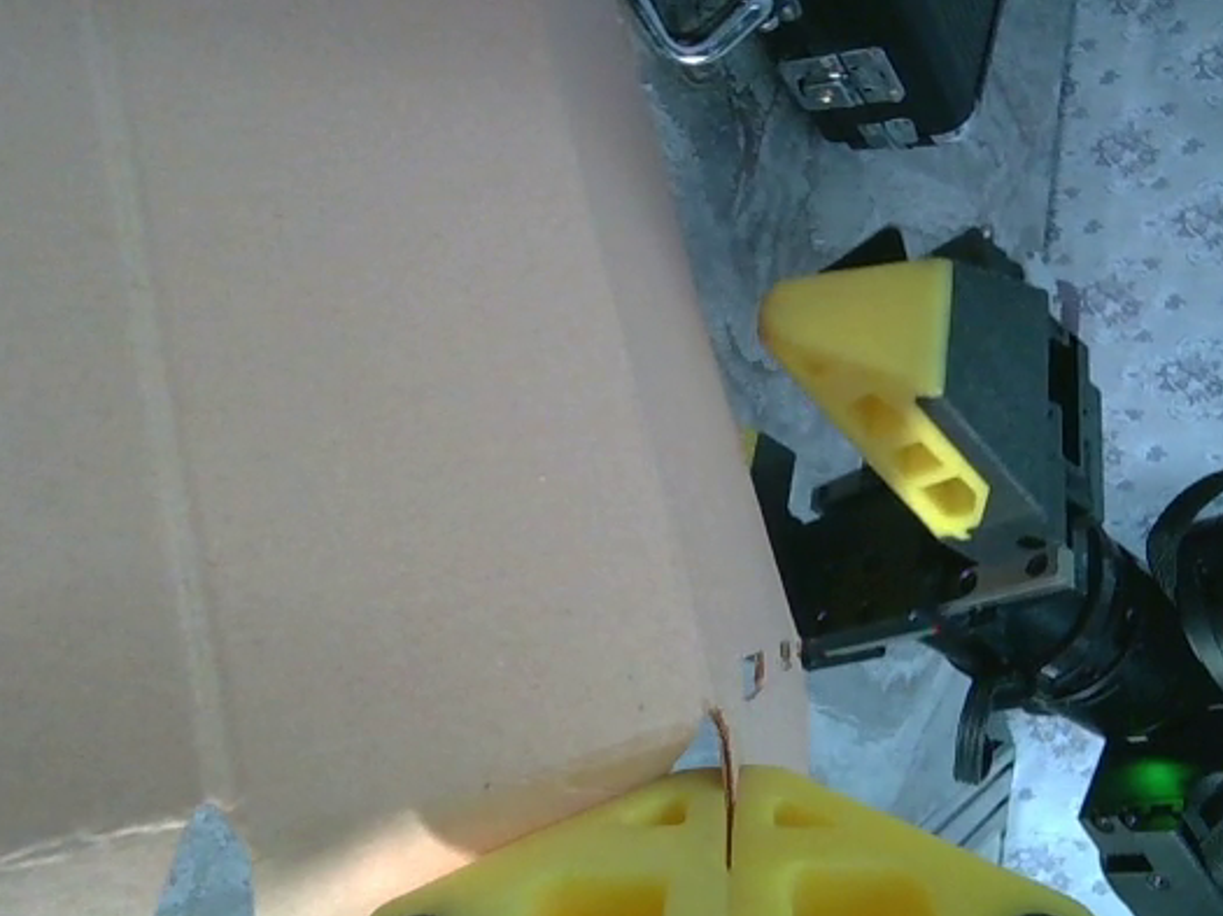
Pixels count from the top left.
Suppose a fan blew on the metal latch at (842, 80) from the side that faces away from the centre of the picture. Which way would it get pushed, left or right?
Left.

Suppose the planner flips the frame vertically. Which side, right or left, holds the metal latch?
Right.

